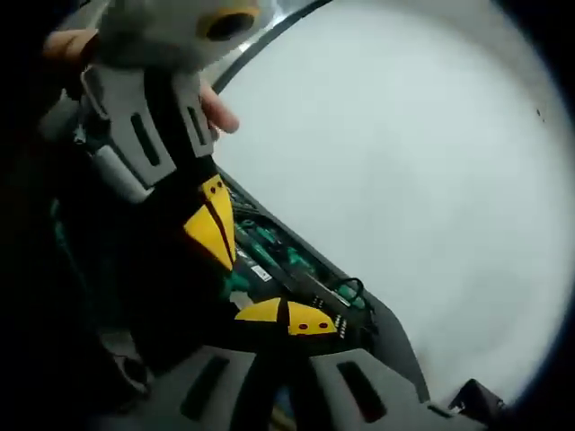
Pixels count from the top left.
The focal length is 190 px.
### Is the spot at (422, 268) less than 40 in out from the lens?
Yep.

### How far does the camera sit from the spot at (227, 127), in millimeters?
127 mm.

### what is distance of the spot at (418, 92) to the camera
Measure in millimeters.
474 mm.

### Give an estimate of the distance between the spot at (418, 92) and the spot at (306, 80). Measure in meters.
0.459 m.

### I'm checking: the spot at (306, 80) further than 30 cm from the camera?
Yep.

